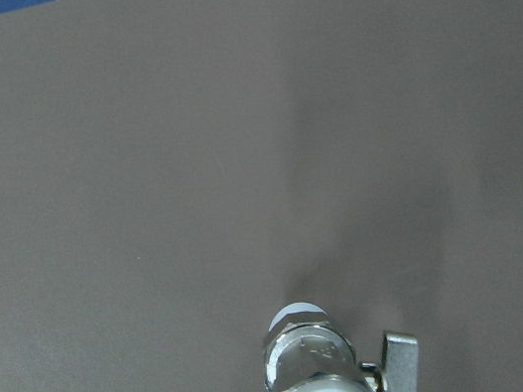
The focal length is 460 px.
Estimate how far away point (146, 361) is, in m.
0.239
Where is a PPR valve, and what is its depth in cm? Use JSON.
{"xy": [309, 356], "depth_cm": 17.9}
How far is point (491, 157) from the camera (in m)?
0.233
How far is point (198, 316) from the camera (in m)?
0.238
